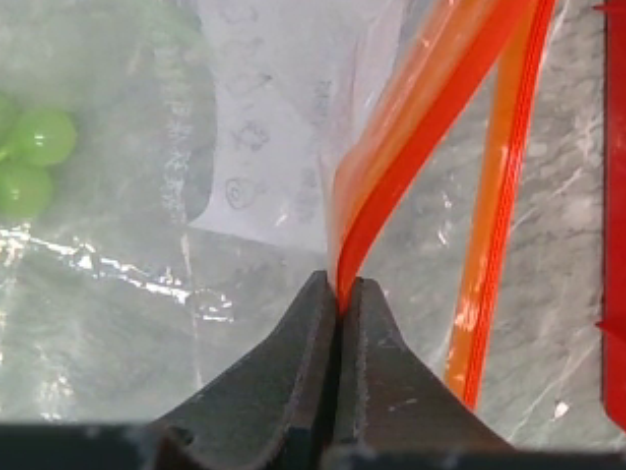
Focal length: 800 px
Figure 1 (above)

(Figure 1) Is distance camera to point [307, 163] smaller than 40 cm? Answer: yes
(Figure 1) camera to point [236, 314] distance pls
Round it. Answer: ~31 cm
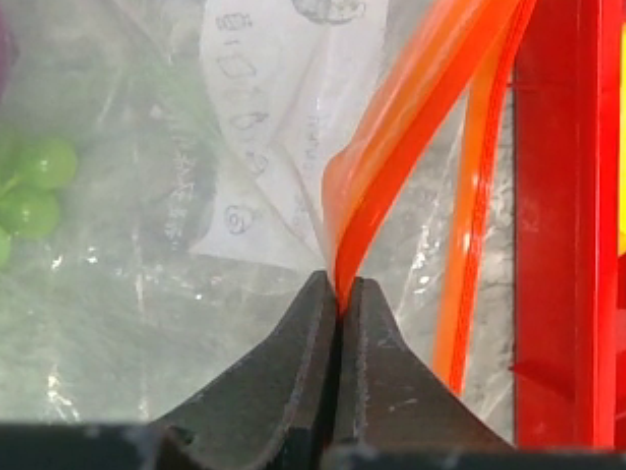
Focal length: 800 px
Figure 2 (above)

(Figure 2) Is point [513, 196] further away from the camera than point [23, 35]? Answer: yes
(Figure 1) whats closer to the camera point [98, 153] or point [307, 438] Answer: point [307, 438]
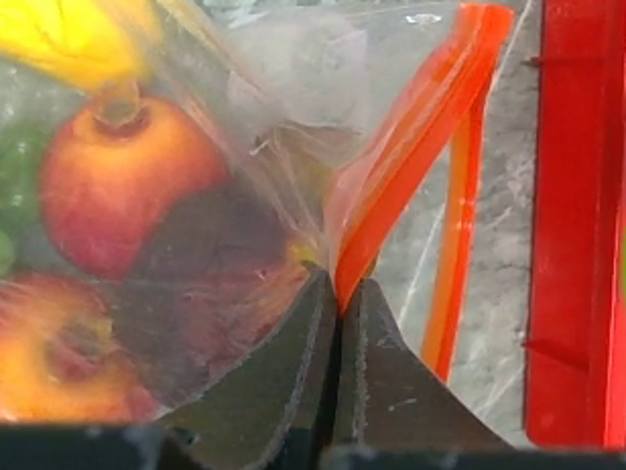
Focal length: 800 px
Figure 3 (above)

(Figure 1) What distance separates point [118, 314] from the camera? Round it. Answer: ~30 cm
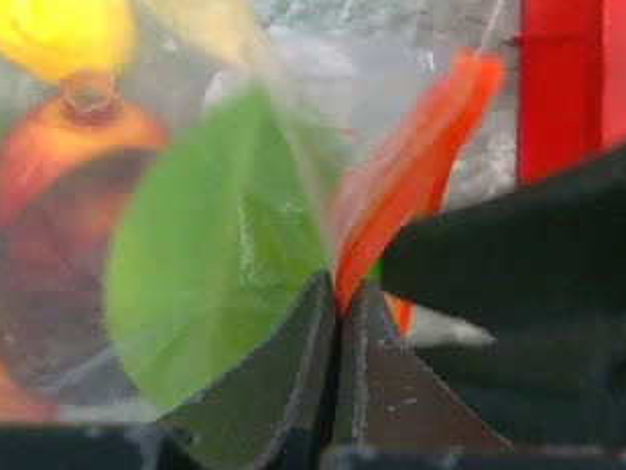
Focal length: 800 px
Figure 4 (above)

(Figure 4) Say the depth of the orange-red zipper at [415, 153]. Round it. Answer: ~14 cm
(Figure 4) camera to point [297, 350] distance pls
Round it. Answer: ~10 cm
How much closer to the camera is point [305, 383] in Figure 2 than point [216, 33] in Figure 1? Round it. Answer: 19 cm
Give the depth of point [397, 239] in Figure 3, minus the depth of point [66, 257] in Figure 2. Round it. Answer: 6 cm
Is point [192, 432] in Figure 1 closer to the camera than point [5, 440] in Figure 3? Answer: no
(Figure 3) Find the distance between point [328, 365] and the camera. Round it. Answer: ~11 cm
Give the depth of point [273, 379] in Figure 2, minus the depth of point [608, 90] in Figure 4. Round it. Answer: -23 cm
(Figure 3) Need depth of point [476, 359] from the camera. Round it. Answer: ~41 cm
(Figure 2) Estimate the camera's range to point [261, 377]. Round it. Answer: ~10 cm
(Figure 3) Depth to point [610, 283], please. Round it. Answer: ~34 cm
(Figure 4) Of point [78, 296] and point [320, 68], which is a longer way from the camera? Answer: point [320, 68]
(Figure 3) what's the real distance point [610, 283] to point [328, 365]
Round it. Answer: ~26 cm
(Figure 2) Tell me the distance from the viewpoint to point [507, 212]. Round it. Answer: ~39 cm
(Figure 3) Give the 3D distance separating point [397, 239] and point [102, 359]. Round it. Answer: ~15 cm
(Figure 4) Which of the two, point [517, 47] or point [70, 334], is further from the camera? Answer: point [517, 47]
